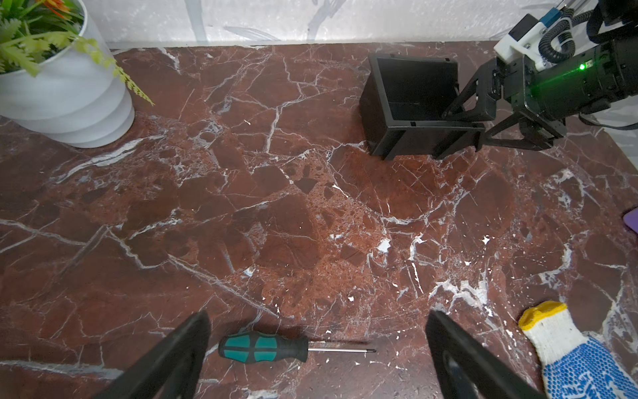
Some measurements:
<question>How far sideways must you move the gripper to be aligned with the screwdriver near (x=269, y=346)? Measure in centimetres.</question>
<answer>left 4.5</answer>
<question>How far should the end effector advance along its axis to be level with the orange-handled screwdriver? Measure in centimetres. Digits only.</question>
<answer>Not in frame.</answer>
